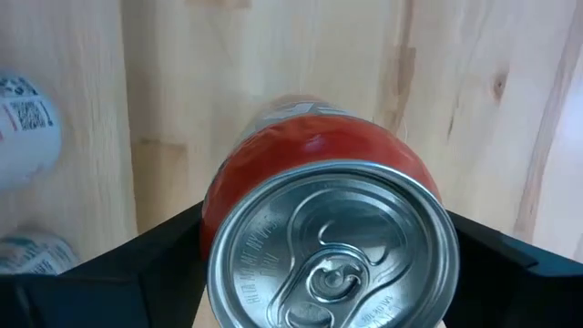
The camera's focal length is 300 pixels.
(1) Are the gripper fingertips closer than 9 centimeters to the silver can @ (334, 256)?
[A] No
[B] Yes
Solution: B
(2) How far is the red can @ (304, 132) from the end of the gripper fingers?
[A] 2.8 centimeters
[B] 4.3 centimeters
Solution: B
